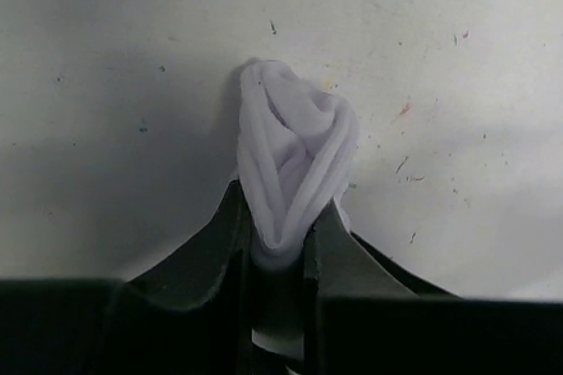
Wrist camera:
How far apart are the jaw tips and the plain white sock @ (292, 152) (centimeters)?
Around 1.8cm to the plain white sock @ (292, 152).
